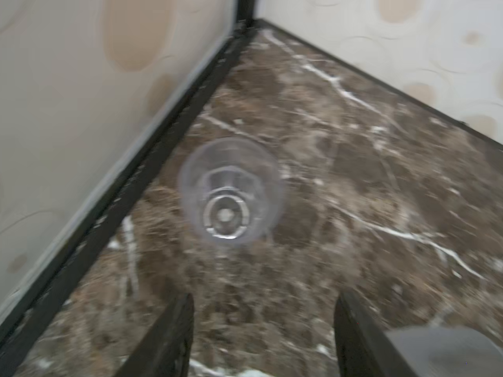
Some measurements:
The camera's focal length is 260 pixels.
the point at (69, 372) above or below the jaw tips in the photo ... Below.
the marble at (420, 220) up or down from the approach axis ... Down.
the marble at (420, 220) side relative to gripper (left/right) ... Right.
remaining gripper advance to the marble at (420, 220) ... 20.1 cm.
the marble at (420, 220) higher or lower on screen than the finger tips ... Higher.
